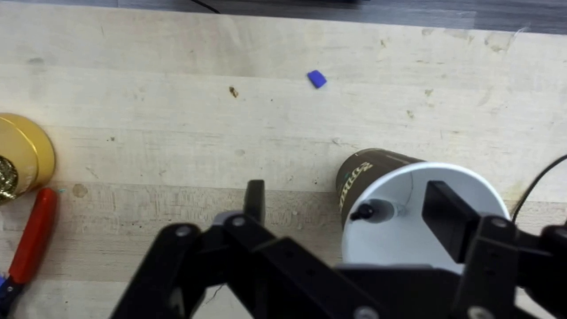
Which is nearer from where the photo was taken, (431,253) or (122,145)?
(431,253)

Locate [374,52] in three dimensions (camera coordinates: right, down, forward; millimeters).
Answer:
(69, -83, 251)

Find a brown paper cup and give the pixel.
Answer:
(374,170)

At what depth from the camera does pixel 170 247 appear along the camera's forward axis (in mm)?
102

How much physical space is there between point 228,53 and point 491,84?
209 millimetres

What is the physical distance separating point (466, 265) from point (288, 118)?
0.19m

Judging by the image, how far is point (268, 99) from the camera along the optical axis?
25.7 cm

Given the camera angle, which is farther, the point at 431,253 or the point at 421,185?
the point at 421,185

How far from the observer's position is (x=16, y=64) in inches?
9.71

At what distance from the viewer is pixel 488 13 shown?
1.18 m

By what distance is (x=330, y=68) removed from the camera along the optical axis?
0.830 ft

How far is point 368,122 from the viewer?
26.4 cm

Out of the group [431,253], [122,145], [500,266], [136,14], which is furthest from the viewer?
[122,145]

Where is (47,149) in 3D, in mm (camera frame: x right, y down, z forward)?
(-186, -8, 253)

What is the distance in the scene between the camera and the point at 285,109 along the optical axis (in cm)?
25.9

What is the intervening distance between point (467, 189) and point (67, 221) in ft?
0.99

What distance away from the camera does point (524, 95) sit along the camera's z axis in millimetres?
261

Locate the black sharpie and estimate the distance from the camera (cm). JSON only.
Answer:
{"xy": [364, 212], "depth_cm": 17.4}

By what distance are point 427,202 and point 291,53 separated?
152 mm
